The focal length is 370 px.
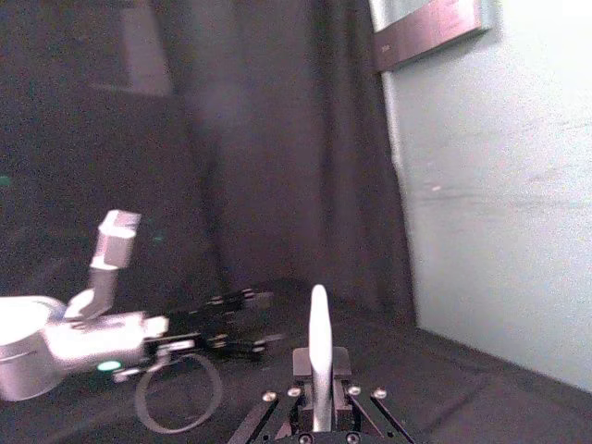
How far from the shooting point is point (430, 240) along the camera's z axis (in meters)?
0.88

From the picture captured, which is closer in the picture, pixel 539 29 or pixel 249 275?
pixel 539 29

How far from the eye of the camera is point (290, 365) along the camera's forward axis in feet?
1.73

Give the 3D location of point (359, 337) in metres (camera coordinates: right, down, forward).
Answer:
(0.100, 0.180, 0.571)

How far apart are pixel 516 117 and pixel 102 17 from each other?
2.630 ft

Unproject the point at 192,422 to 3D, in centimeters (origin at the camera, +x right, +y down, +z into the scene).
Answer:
(-12.3, 24.0, 43.4)

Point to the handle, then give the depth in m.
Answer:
(318, 355), 0.143 m

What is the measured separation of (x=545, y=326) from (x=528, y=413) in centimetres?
41.2

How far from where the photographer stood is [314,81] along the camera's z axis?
85.5 centimetres

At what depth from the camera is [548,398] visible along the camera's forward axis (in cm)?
37.8

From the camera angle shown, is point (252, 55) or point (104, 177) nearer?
point (104, 177)

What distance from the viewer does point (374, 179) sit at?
897 millimetres

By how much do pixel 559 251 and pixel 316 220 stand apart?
497 mm

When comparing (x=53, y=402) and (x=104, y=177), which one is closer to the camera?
(x=53, y=402)

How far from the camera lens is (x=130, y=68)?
725mm

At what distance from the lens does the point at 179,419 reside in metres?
0.44

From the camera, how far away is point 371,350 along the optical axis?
0.53 meters

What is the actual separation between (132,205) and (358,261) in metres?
0.55
